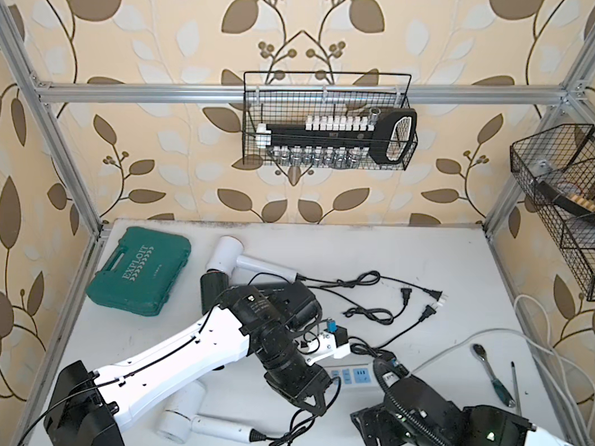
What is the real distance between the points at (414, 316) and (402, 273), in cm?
13.0
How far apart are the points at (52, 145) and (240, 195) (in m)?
0.490
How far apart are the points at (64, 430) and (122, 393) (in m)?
0.088
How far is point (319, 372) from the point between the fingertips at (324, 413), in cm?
11.1
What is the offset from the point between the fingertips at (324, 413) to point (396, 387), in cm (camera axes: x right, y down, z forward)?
9.2, -6.9, -8.7
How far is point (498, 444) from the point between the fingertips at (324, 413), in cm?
26.1
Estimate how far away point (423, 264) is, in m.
1.139
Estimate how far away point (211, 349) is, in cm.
49.4
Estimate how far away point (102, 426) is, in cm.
41.5
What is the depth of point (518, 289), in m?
1.146
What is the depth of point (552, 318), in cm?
100.5
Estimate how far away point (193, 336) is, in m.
0.496
